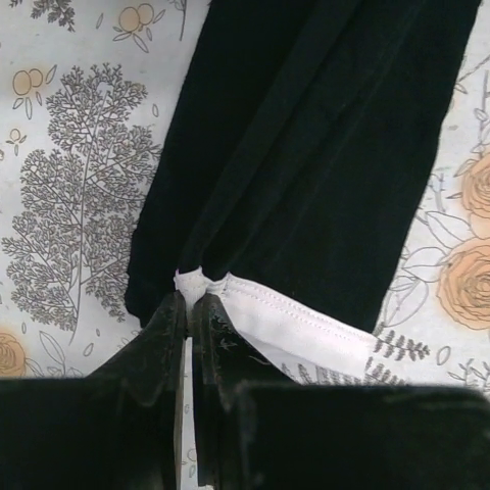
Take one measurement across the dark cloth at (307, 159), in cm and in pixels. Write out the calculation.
Actual size ~ 11.0 cm
Endpoints: (174, 115), (419, 197)
Size in pixels = sqrt((419 - 174)**2 + (197 - 115)**2) = 258 px
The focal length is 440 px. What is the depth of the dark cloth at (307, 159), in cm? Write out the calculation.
Depth = focal length * actual size / size in pixels = 440 * 11.0 / 258 = 18.8 cm
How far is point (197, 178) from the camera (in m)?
0.197
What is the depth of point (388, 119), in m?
0.180
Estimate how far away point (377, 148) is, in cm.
18.3
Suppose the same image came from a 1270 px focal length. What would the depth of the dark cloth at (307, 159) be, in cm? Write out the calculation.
Depth = focal length * actual size / size in pixels = 1270 * 11.0 / 258 = 54.1 cm
